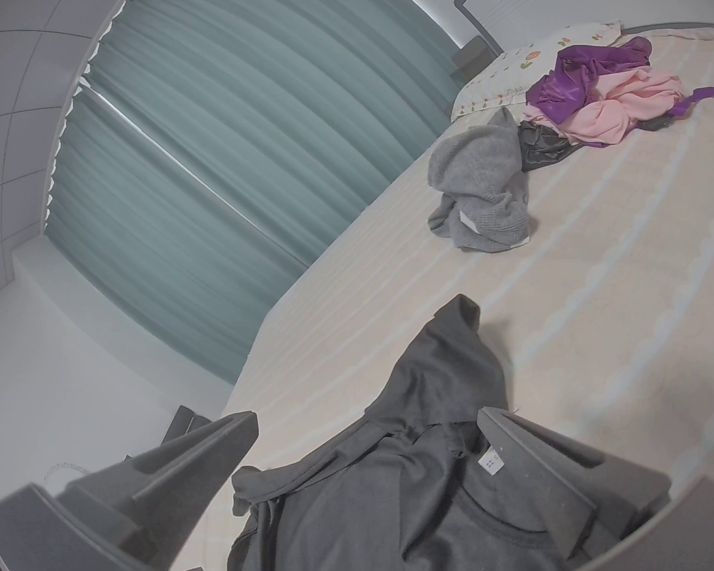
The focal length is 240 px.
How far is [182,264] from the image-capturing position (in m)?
1.62

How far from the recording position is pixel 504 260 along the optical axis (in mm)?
268

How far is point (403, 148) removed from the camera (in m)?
1.31

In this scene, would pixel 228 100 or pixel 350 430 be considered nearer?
pixel 350 430

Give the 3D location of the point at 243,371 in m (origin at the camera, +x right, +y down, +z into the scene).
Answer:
(-0.537, 0.399, 1.043)

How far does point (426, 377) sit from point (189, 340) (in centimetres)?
246.7

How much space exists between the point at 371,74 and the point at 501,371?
156.5 cm

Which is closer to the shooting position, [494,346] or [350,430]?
[494,346]

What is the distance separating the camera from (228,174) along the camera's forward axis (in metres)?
1.34

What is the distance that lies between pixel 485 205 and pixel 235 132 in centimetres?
153.3

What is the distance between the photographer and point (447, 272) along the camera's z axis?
0.34 metres

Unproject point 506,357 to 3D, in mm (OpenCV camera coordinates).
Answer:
(136, 65, 193)

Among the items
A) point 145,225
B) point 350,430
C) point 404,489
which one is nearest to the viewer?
point 404,489

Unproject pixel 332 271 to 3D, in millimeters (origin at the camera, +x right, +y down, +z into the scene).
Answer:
(-89, -50, 873)

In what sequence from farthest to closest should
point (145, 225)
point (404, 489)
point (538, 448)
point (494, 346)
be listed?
point (145, 225), point (494, 346), point (404, 489), point (538, 448)

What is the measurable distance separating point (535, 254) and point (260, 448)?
22.81 inches

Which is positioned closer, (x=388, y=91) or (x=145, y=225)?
(x=388, y=91)

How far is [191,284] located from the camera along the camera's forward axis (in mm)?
1706

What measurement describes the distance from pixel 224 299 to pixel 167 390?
107.3 cm

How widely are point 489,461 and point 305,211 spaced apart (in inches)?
59.80

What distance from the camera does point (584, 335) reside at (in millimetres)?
146

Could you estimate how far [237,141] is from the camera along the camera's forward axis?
4.104ft

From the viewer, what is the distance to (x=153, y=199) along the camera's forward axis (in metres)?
1.37
